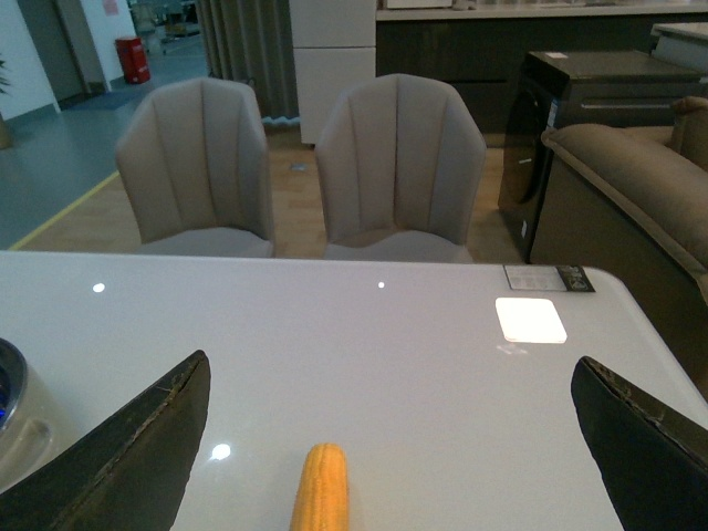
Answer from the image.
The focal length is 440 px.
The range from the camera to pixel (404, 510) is 40.8 cm.
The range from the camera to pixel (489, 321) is 65.8 cm.
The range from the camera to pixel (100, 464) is 6.6 cm.
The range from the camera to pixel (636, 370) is 57.7 cm.
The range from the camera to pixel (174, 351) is 61.2 cm.
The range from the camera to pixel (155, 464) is 7.7 cm.
